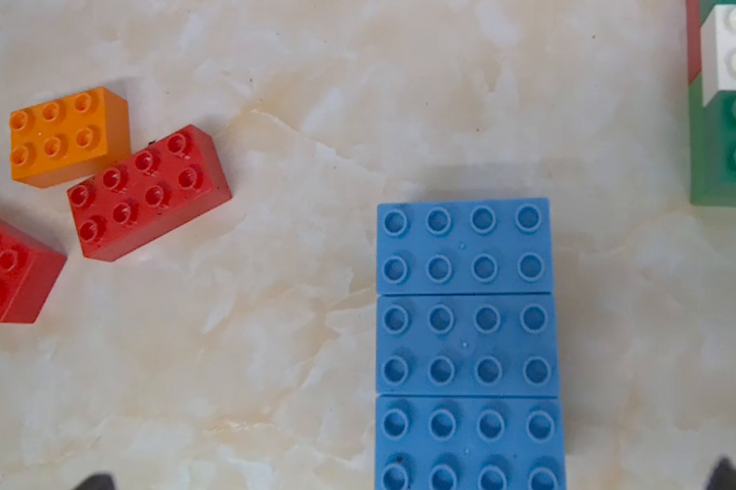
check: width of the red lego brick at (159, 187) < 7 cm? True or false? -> True
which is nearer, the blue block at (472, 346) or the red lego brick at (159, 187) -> The blue block
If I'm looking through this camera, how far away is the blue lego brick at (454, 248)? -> 22.2 cm
